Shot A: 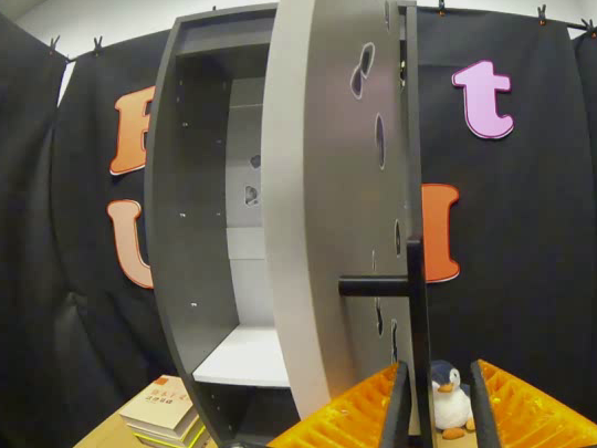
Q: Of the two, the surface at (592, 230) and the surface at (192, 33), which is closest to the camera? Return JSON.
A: {"result": "surface at (192, 33)"}
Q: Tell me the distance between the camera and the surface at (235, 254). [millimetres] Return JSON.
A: {"result_mm": 775}
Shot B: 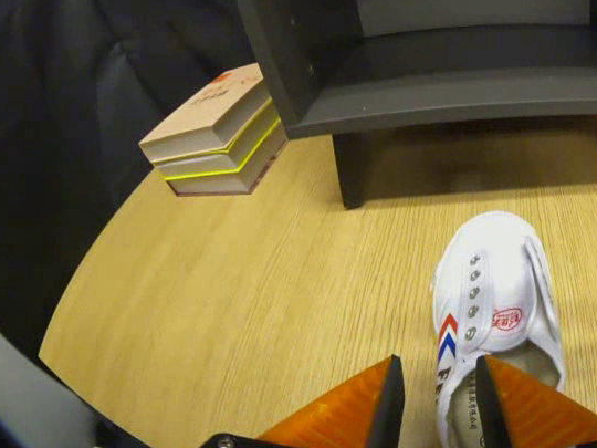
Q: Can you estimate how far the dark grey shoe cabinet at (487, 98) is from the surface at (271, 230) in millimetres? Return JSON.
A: {"result_mm": 257}
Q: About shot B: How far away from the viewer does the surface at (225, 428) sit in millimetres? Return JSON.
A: {"result_mm": 244}
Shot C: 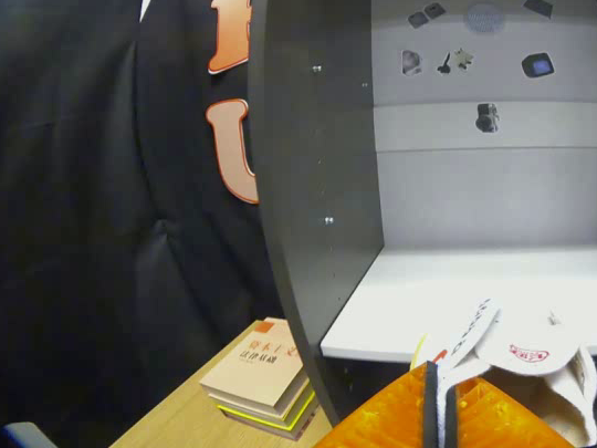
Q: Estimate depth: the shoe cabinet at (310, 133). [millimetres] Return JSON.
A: {"result_mm": 321}
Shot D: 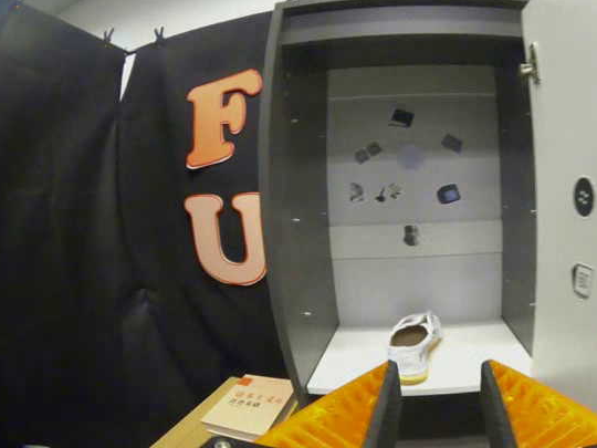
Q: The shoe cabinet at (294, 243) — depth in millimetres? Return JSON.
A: {"result_mm": 531}
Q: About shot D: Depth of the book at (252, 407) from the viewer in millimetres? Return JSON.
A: {"result_mm": 704}
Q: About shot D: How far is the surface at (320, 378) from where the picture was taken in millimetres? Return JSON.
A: {"result_mm": 508}
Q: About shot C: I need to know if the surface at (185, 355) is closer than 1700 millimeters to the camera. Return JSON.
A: {"result": true}
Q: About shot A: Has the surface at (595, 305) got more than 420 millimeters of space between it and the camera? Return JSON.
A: {"result": true}
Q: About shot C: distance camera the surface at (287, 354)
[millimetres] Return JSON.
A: {"result_mm": 585}
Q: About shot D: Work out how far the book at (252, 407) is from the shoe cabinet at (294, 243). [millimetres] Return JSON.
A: {"result_mm": 467}
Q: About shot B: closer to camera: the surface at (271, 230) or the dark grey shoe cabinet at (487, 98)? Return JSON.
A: {"result": "dark grey shoe cabinet at (487, 98)"}
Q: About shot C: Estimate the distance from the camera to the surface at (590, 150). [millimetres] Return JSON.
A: {"result_mm": 370}
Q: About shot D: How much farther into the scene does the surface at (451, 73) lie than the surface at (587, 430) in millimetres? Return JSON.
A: {"result_mm": 586}
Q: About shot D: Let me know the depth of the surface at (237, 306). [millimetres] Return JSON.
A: {"result_mm": 1093}
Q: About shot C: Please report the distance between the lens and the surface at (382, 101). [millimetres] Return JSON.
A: {"result_mm": 493}
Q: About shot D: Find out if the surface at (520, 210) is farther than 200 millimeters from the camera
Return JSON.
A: {"result": true}
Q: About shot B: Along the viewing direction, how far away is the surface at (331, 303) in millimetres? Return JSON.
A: {"result_mm": 289}
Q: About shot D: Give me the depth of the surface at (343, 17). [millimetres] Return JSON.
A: {"result_mm": 436}
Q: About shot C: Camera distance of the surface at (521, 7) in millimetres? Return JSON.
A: {"result_mm": 364}
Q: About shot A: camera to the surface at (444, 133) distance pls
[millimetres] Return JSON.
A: {"result_mm": 999}
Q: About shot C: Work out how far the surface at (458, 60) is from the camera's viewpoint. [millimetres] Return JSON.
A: {"result_mm": 430}
